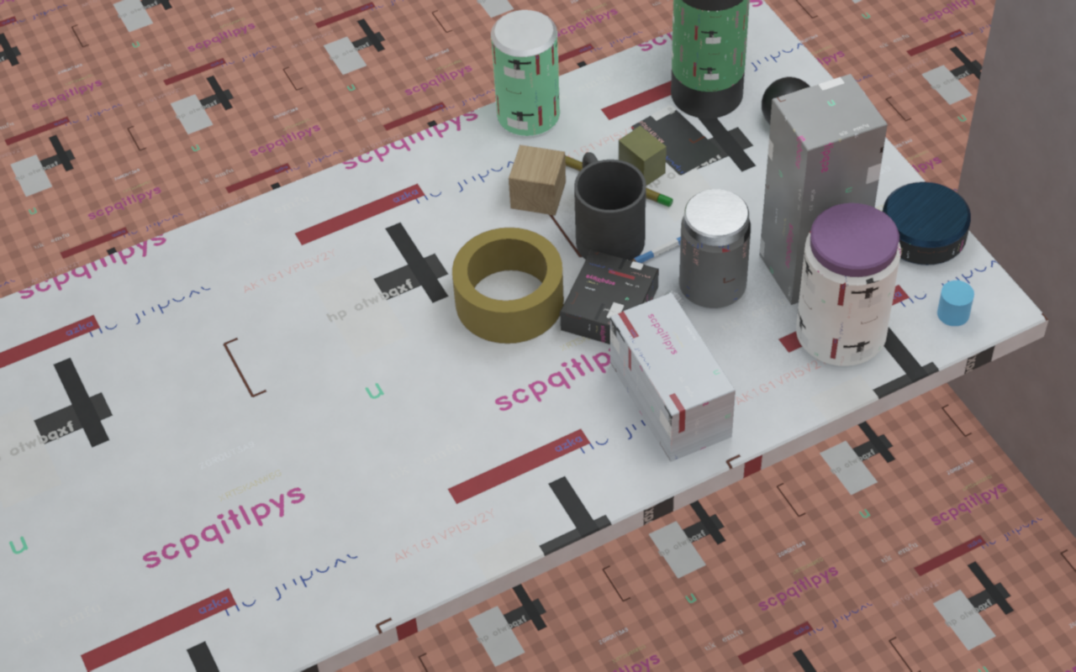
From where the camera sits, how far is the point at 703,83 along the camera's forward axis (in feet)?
6.481

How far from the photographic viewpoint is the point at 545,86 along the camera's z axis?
1954 millimetres

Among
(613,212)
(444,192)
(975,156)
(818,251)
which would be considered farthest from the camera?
(975,156)

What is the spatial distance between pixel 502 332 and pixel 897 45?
67.56 inches

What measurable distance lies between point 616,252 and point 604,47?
1541 millimetres

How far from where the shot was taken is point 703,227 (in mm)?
1782

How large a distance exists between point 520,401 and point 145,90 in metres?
1.738

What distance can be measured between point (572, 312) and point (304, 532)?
32.7 centimetres

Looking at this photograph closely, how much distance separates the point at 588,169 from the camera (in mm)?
1870

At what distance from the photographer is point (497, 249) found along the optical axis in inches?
73.69

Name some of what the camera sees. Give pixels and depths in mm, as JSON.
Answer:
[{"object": "block", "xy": [537, 180], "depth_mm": 1908}, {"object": "mug", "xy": [609, 194], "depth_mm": 1910}]

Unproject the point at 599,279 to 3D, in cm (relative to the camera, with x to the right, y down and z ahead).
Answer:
(5.9, -5.4, 185.0)

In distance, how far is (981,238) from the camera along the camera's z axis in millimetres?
2629

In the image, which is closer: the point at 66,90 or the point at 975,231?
the point at 975,231

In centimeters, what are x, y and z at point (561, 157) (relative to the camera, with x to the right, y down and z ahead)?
(2.4, -17.7, 192.5)

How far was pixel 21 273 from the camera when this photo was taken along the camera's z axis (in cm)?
309.2

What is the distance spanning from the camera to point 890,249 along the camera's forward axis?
171.1 centimetres

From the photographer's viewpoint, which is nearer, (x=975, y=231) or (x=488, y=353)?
(x=488, y=353)
